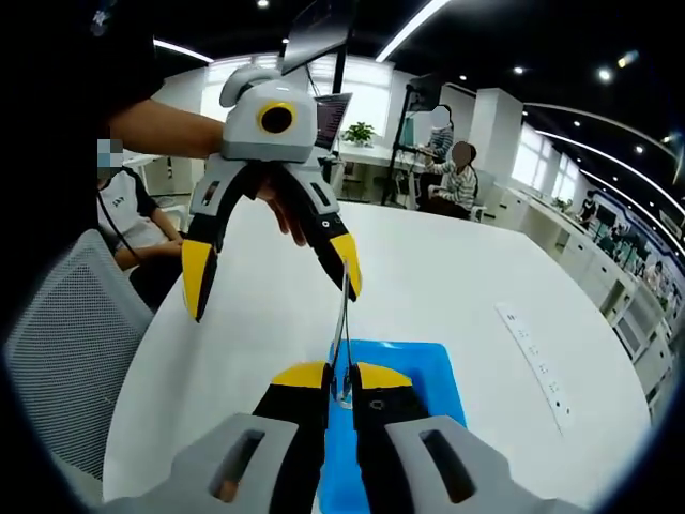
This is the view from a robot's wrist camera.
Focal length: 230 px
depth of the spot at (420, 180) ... 218.8 centimeters
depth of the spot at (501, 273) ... 47.2 centimeters
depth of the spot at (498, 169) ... 320.1 centimeters
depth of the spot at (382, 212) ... 67.5 centimeters
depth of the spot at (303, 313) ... 30.2 centimeters
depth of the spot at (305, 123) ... 15.0 centimeters
